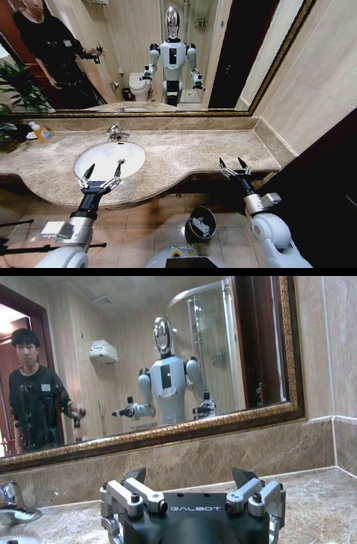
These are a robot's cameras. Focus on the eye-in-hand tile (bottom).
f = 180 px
The distance between the camera and the faucet seen at [14, 508] comes out to 2.1 feet.
Seen from the camera, the spot at [227, 333] lies at a depth of 7.2 feet.
Looking through the camera, the spot at [203, 315] is about 7.8 feet away.
The estimated distance from the faucet seen at [14, 508] to the spot at [223, 291] is 7.7 feet.
The distance between the camera and the spot at [172, 306] comes out to 8.3 feet.
The camera is separated from the spot at [223, 291] by 7.1 feet.
The camera is separated from the spot at [76, 480] by 2.3 feet.
